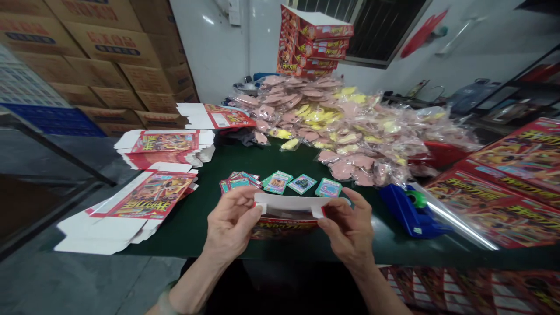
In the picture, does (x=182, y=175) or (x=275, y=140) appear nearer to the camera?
(x=182, y=175)

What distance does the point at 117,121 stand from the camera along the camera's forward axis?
5.098 ft

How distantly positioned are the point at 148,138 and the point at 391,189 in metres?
0.72

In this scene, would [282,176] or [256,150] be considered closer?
[282,176]

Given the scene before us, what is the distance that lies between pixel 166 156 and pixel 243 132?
0.33 m

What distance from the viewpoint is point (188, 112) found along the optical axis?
60.0 cm

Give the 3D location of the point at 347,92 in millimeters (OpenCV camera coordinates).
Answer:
(331, -404, 641)

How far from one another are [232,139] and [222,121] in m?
0.10

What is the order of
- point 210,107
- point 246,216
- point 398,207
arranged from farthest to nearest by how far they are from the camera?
point 210,107 > point 398,207 > point 246,216

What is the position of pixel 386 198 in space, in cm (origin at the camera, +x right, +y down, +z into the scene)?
(32.2, 15.6, 40.2)

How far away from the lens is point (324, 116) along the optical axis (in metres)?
0.63

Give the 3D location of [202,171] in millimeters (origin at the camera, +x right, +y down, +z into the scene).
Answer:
(-227, 54, 431)

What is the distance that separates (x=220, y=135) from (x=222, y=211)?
49.3cm

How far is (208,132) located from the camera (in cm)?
47.3

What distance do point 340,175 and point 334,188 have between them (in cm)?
7.0

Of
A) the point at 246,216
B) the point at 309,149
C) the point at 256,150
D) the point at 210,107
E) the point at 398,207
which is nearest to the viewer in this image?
the point at 246,216

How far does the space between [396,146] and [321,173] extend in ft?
0.79

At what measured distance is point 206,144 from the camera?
426 millimetres

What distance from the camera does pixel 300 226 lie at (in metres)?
0.20

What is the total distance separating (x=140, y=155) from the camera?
0.39m

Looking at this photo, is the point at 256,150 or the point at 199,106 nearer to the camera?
the point at 256,150

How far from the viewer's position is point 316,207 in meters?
0.20

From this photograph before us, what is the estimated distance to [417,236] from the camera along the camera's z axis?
312mm
